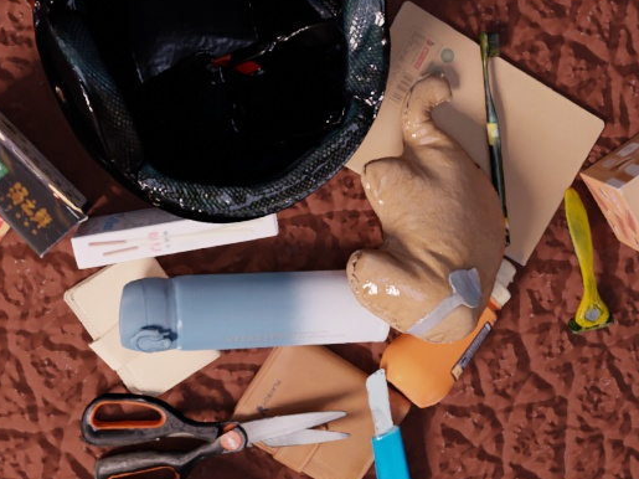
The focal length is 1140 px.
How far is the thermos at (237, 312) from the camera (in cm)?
94.2
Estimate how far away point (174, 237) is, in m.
0.904
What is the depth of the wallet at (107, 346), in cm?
96.0
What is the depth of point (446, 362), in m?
0.967
